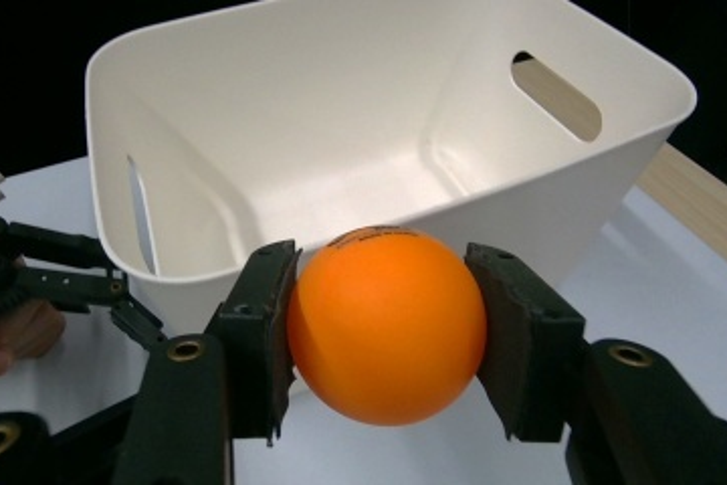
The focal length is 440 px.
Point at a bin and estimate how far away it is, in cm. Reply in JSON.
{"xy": [394, 132], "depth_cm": 36.5}
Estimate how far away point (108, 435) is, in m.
0.06
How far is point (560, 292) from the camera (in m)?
0.30
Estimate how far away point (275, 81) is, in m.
0.30
